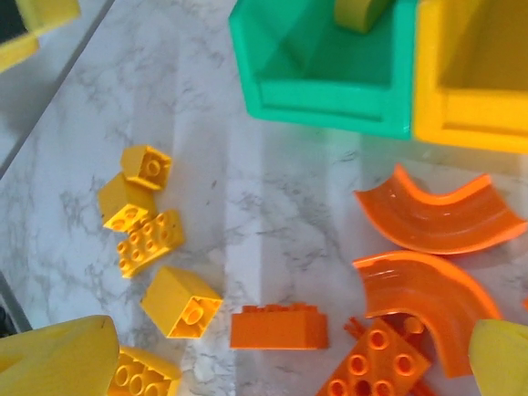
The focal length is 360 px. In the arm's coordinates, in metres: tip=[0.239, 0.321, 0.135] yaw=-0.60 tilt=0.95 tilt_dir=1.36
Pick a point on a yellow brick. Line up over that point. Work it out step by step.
Yellow brick: pixel (179, 302)
Spot straight below the gripper: (390, 347)
Gap right in the image ≈ -0.130 m
Gap up in the image ≈ 0.027 m
Image right, in the arm's axes = (cos(yaw), sin(yaw)) = (cos(-0.60), sin(-0.60)) = (0.825, -0.565)
Image up, in the arm's axes = (-sin(yaw), cos(yaw)) = (0.565, 0.825)
Move = gap right × image right + gap up × image up = -0.130 × (0.825, -0.565) + 0.027 × (0.565, 0.825) = (-0.092, 0.096) m
Target = tip + move = (0.239, 0.321) + (-0.092, 0.096) = (0.147, 0.417) m
Distance to move = √((-0.092)² + 0.096²) = 0.133 m
Lined up before moving (within 0.02 m)? 0.133 ≥ 0.02, so no
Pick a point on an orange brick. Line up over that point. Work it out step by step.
Orange brick: pixel (274, 327)
Spot straight below the gripper: (390, 347)
Gap right in the image ≈ -0.058 m
Gap up in the image ≈ 0.010 m
Image right, in the arm's axes = (cos(yaw), sin(yaw)) = (cos(-0.60), sin(-0.60)) = (0.825, -0.565)
Image up, in the arm's axes = (-sin(yaw), cos(yaw)) = (0.565, 0.825)
Move = gap right × image right + gap up × image up = -0.058 × (0.825, -0.565) + 0.010 × (0.565, 0.825) = (-0.042, 0.041) m
Target = tip + move = (0.239, 0.321) + (-0.042, 0.041) = (0.197, 0.362) m
Distance to move = √((-0.042)² + 0.041²) = 0.059 m
Lined up before moving (within 0.02 m)? 0.059 ≥ 0.02, so no
